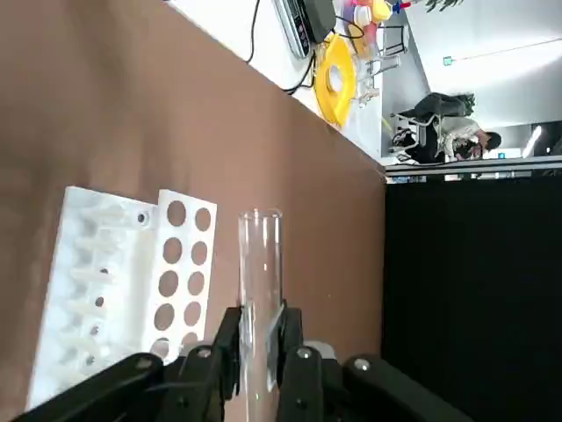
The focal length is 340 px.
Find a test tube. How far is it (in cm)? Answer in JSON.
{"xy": [258, 226], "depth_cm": 13.8}
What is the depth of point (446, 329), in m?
1.205
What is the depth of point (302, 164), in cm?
71.8
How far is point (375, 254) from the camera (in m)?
1.219
